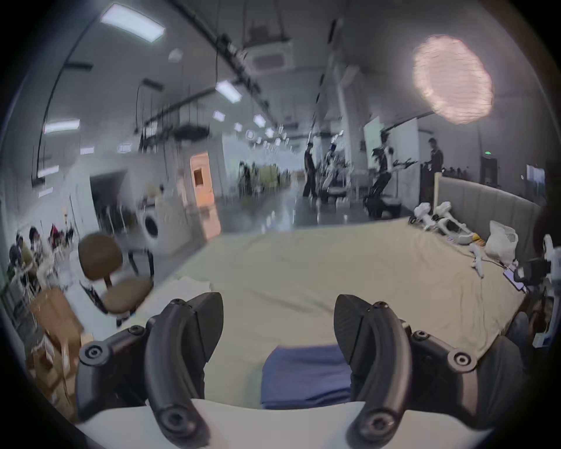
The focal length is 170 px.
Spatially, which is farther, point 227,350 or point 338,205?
point 338,205

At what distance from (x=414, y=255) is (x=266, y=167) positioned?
711.7cm

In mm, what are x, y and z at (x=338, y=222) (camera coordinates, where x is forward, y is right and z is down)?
(2792, 1008, -56)

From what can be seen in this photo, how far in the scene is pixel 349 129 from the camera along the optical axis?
515.0 cm

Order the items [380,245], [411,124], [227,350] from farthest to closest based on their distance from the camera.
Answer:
[411,124]
[380,245]
[227,350]

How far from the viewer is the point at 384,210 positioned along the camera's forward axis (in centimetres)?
256.4

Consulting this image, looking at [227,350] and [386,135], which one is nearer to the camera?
[227,350]

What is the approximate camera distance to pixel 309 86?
572.2cm

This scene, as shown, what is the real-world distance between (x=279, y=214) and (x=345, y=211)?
1.471m

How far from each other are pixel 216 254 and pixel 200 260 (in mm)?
111

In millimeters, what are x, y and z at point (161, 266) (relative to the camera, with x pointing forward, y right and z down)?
(1898, -1680, 577)

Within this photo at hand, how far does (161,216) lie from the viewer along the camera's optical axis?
77.91 inches

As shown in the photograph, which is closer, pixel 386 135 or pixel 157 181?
pixel 386 135

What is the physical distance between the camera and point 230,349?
0.365 meters

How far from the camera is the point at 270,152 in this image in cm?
707.7

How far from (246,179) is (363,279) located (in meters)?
7.034

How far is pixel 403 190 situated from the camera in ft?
9.486

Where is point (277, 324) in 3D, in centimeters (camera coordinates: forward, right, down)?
(45.2, -1.2, 30.4)

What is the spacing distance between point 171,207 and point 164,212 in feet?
0.494

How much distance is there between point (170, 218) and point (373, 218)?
3.382 m

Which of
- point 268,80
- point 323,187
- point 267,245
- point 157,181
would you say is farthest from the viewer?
point 157,181

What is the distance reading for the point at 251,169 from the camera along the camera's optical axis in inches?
276.49

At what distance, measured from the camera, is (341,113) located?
5128 mm
